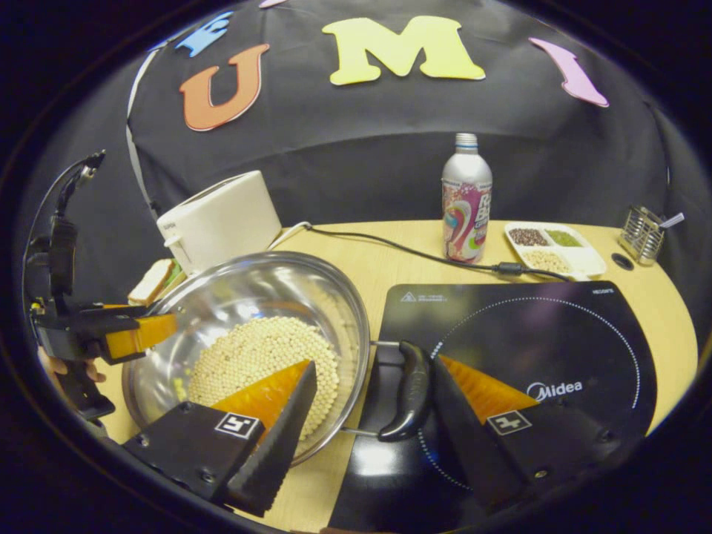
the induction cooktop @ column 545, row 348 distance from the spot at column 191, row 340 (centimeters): 34.9
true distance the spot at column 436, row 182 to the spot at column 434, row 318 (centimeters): 43.8
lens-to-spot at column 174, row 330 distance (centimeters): 21.0
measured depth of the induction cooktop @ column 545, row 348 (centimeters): 13.4
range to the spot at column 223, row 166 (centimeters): 55.6
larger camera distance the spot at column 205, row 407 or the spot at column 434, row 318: spot at column 434, row 318
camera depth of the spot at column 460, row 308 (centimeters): 19.4
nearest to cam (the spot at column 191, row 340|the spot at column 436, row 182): spot at column 191, row 340
